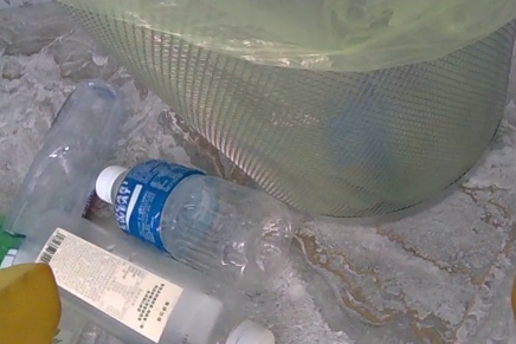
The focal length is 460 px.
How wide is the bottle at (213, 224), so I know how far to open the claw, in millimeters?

About 58 mm, judging by the image.

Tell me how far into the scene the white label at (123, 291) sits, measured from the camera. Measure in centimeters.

Looks like 29.1 cm.

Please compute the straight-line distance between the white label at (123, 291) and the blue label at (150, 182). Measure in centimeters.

Somewhere around 7.3 cm.

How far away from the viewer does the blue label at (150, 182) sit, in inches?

About 12.8 in.

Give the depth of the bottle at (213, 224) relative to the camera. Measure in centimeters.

Approximately 29.5 cm.

